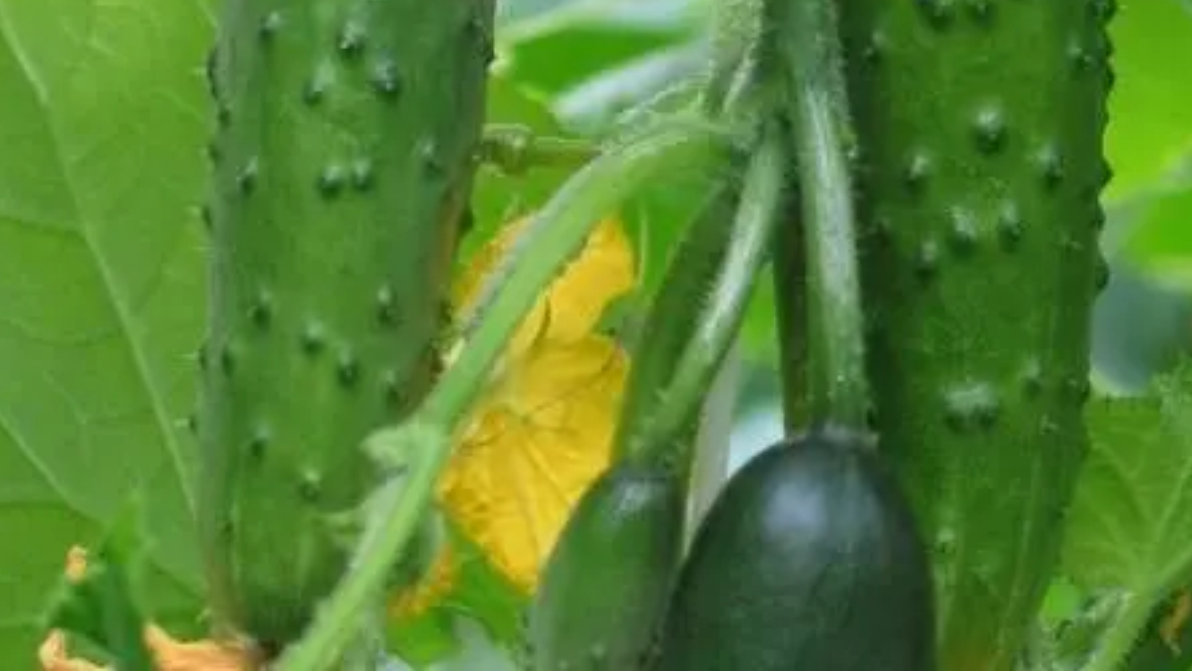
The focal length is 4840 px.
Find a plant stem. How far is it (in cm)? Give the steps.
Location: (718, 304)
Edges: (653, 457), (785, 140)
Size in pixels = sqrt((785 - 653)^2 + (457 - 140)^2) = 343 px
Actual size: about 3.3 cm
Distance = focal length * actual size / size in pixels = 4840 * 3.3 / 343 = 46.6 cm
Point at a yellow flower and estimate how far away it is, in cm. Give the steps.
Location: (535, 417)
Edges: (412, 615), (608, 221)
Size in pixels = sqrt((608 - 412)^2 + (615 - 221)^2) = 440 px
Actual size: about 4.7 cm
Distance = focal length * actual size / size in pixels = 4840 * 4.7 / 440 = 51.7 cm
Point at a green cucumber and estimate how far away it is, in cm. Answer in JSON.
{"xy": [353, 17], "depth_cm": 48.9}
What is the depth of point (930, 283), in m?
0.487
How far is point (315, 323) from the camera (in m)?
0.477
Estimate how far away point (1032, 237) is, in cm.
48.9
